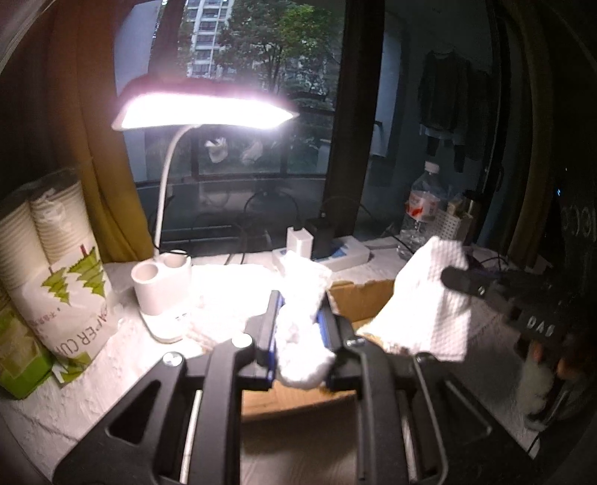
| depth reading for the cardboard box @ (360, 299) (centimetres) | 29.5 |
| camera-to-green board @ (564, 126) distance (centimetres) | No green board visible. |
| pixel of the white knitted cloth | (302, 336) |
